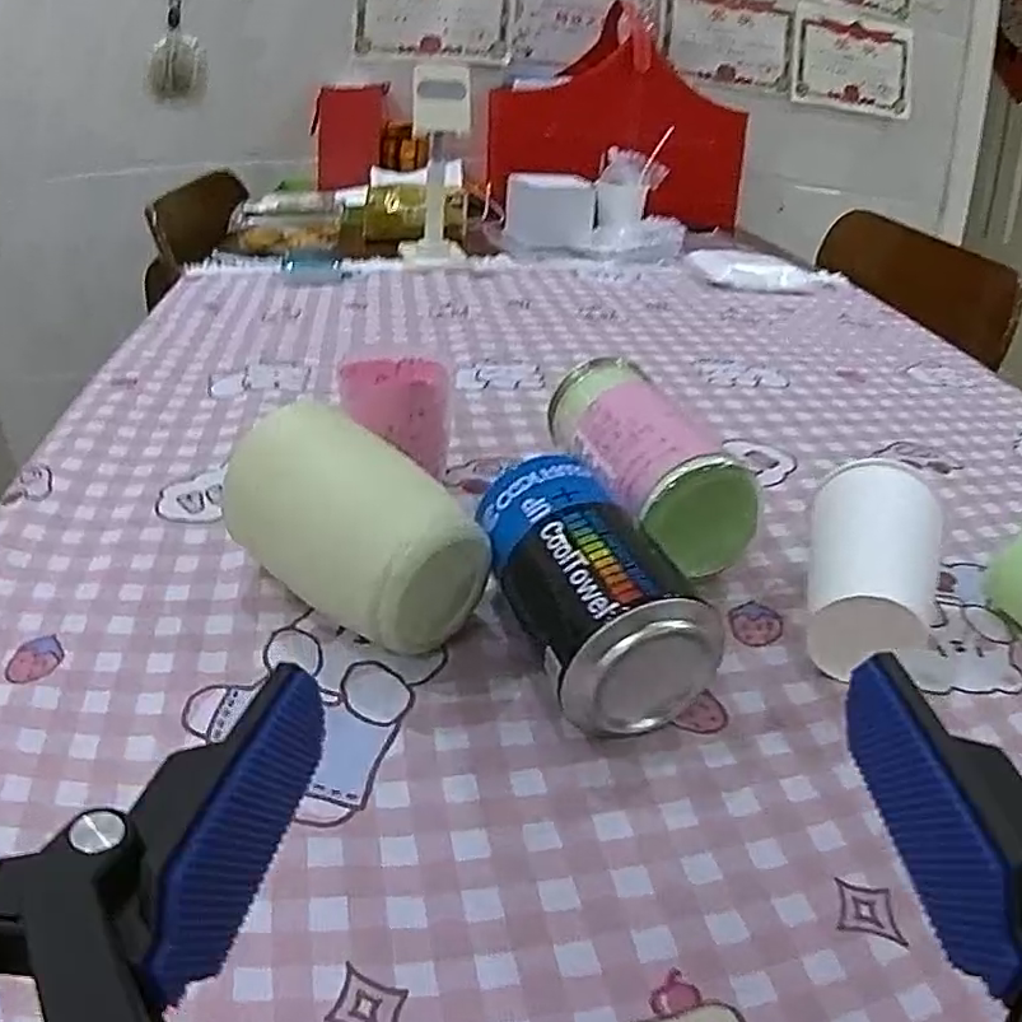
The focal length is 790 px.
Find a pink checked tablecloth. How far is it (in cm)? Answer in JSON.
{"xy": [525, 883], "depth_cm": 22.2}
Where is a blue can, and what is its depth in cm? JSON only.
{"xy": [601, 616], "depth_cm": 25.7}
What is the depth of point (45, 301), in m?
1.225
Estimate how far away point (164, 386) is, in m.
0.519
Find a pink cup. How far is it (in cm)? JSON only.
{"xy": [393, 413], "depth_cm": 39.5}
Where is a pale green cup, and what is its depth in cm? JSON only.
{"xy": [353, 546], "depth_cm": 28.5}
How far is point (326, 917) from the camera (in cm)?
20.0
